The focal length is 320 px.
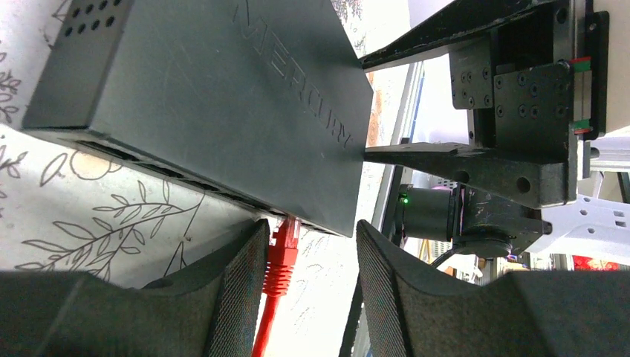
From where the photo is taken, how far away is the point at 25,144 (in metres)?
0.069

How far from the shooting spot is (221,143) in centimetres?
8.9

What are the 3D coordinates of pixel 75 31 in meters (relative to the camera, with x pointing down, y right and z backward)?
(-0.033, -0.053, -0.069)

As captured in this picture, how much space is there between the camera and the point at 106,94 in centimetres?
6.1

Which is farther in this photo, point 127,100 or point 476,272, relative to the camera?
point 476,272

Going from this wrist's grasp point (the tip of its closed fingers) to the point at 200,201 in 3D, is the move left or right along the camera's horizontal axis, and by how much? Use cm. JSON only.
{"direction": "left", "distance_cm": 4.0}

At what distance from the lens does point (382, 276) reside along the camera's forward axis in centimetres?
8.6

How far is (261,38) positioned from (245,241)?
6.8 cm

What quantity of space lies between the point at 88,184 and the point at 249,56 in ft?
0.185

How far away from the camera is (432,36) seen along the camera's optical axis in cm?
16.4

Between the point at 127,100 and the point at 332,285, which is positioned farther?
the point at 332,285

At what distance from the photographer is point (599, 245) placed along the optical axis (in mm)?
300

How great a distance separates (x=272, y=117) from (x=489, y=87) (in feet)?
0.414

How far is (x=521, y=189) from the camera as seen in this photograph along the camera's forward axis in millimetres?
147

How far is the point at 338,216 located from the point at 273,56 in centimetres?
9.2

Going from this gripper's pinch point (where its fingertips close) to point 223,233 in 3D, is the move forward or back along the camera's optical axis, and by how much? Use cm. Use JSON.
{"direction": "back", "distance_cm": 2.2}

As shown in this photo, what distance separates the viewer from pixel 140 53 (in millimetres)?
66

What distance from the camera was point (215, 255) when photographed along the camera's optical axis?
9.7 centimetres

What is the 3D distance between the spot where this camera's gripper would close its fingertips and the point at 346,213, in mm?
37

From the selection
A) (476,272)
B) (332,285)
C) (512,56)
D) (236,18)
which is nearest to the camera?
(236,18)

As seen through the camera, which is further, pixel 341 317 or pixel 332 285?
pixel 341 317

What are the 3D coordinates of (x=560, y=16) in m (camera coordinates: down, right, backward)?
(-0.069, 0.102, -0.133)

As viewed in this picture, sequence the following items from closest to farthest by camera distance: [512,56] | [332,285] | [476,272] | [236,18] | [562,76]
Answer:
1. [236,18]
2. [562,76]
3. [512,56]
4. [332,285]
5. [476,272]

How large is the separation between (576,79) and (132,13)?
0.506 ft

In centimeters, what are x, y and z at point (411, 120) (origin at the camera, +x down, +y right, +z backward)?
(-9.4, 14.6, -49.2)

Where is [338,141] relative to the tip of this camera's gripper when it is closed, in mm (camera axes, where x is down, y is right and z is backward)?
(-39, 13, -16)
